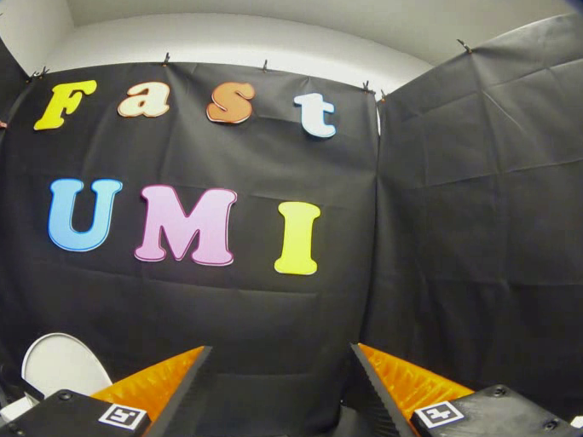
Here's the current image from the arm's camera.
### Can you see whether the point at x=160, y=71 or the point at x=292, y=71 is farther from the camera?
(1) the point at x=160, y=71
(2) the point at x=292, y=71
(2) the point at x=292, y=71

### The point at x=348, y=228: less than 800 millimeters from camera?
(1) Yes
(2) No
(2) No

### What's the range from the camera to the point at x=408, y=338?
(1) 876 millimeters
(2) 1634 millimeters
(1) 876 millimeters

### How far is the point at x=411, y=163 from me, looking through this camera?
(1) 502 millimeters
(2) 1019 millimeters
(2) 1019 millimeters

### Is the point at x=262, y=37 further back in the scene than the point at x=385, y=232?
(1) No
(2) Yes
(2) Yes

### What's the length of the vector from the point at x=348, y=228 to the point at x=160, y=71?
(1) 1172 millimeters
(2) 4043 millimeters
(3) 2177 millimeters
(4) 7510 millimeters
(1) 1172 millimeters

